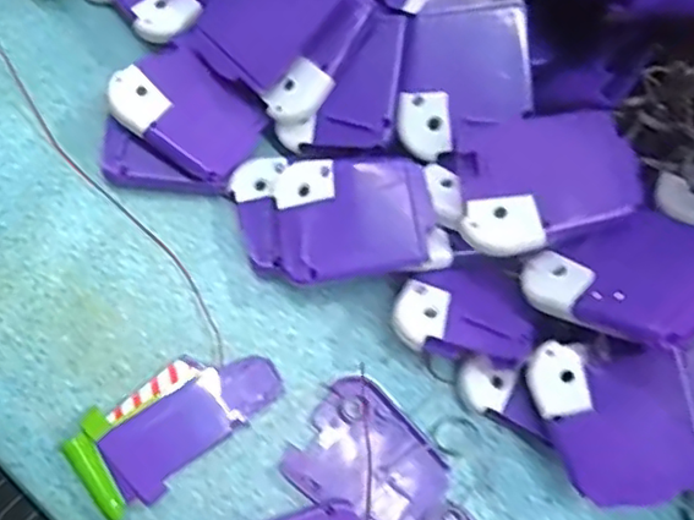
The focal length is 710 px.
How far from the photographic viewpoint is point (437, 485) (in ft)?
0.989

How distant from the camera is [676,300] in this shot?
0.256 meters

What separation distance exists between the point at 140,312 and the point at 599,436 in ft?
0.617

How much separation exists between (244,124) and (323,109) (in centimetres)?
3.5

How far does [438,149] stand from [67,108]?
16.9 cm

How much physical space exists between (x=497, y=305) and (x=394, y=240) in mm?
50

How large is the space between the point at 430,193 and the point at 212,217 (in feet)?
0.311

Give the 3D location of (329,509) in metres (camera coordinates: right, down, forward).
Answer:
(-0.007, 0.100, 0.285)

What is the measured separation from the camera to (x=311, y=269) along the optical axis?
28.8 centimetres

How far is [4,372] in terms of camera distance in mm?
284

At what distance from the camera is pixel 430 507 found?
11.75 inches

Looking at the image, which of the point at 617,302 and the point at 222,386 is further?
the point at 222,386

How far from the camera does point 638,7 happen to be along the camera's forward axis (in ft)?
0.852

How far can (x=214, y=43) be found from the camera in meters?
0.302

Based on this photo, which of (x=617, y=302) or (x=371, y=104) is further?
(x=371, y=104)

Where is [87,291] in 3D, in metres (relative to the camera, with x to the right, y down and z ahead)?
(-0.113, 0.014, 0.297)

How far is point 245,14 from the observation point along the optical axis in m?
0.299

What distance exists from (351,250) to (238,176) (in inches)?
2.51

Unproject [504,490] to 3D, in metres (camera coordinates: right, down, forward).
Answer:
(0.064, 0.096, 0.307)

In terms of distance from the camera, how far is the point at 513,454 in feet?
1.022
